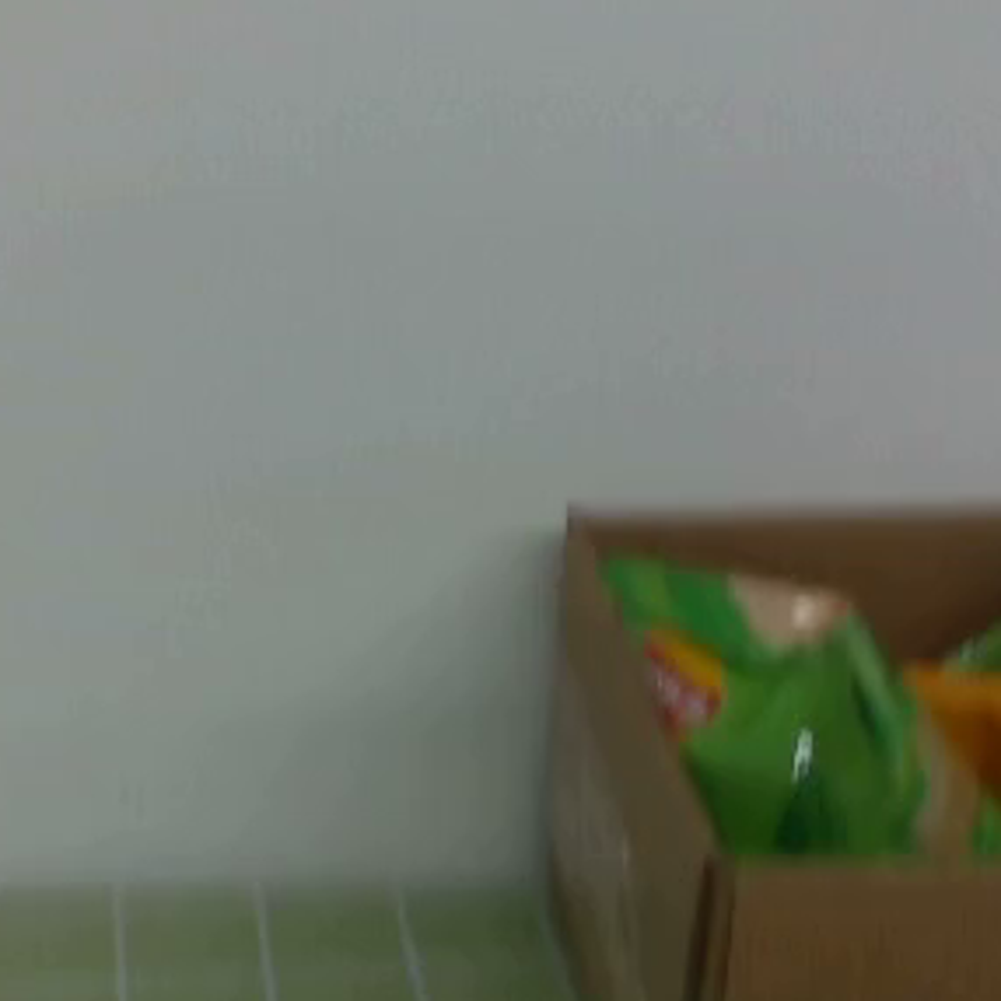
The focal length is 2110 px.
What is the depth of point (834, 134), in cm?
64.2
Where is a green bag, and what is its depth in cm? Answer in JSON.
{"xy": [813, 754], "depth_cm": 52.2}
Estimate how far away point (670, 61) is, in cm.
62.9
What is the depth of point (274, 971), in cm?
70.8
